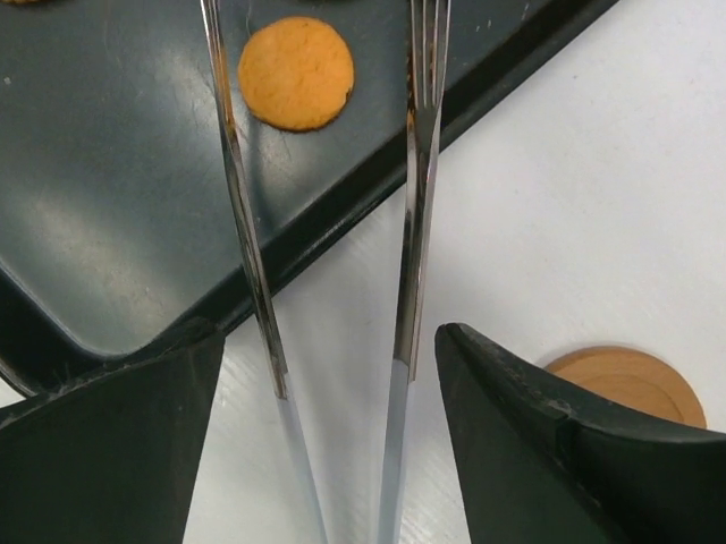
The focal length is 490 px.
- How far from the camera would you say the point at (464, 85) is?
- 19.0cm.
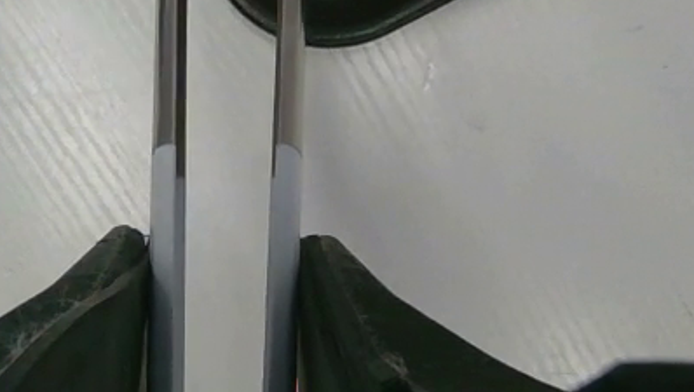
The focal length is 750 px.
- How far from the camera would you say the point at (108, 18) is?
- 23.8cm.
